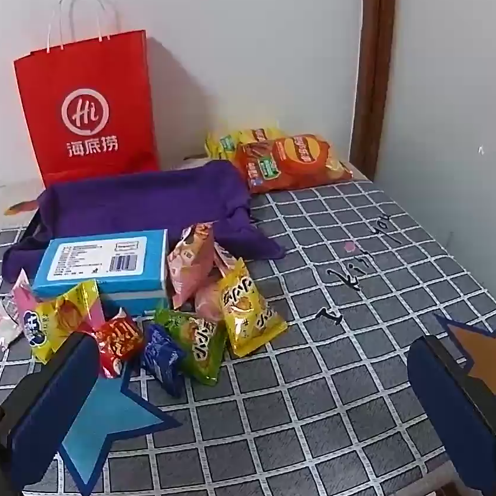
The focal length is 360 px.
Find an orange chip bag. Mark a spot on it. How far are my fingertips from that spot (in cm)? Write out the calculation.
Where the fingertips would meet: pixel (257, 331), depth ≈ 12.9 cm
Orange chip bag: pixel (297, 161), depth ≈ 61.3 cm
Forward = object depth - fingertip depth = 61.3 - 12.9 = 48.4 cm
Right of the fingertips ≈ 7.2 cm
Down from the fingertips ≈ -15.8 cm
Distance = √(forward² + right² + down²) = √(48.4² + 7.2² + (-15.8)²) = 51.4 cm
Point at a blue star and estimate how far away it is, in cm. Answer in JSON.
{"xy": [111, 414], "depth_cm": 28.1}
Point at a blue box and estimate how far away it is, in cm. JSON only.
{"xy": [124, 263], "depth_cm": 37.3}
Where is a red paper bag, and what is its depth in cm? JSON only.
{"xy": [85, 92], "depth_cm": 52.0}
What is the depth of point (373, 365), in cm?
32.5
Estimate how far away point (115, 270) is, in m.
0.364
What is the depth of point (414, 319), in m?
0.372
